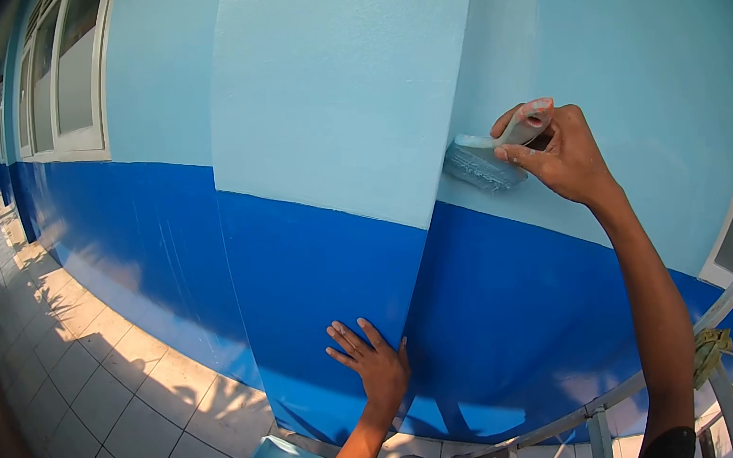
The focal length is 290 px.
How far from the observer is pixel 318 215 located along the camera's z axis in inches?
14.99

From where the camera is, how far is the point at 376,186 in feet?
1.118

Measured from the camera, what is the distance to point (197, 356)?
939 millimetres

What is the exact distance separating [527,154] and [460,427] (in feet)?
2.919

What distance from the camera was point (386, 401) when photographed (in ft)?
1.394

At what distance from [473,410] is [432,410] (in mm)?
133

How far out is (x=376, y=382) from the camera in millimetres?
444

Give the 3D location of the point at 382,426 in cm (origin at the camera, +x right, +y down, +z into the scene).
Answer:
(2.1, 31.3, 38.7)

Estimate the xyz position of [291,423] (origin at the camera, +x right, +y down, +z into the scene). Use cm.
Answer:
(-24.9, 61.0, 75.5)

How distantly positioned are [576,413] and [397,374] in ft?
1.469

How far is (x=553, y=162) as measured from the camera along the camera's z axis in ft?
0.708

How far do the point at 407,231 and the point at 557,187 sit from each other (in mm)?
190

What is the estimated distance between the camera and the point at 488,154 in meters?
0.304

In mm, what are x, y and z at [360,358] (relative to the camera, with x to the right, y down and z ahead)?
(-12, 225, 471)

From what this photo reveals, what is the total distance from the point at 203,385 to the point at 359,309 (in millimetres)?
893

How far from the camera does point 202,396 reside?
830 mm

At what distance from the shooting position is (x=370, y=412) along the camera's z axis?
1.354 ft

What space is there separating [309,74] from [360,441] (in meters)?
0.516
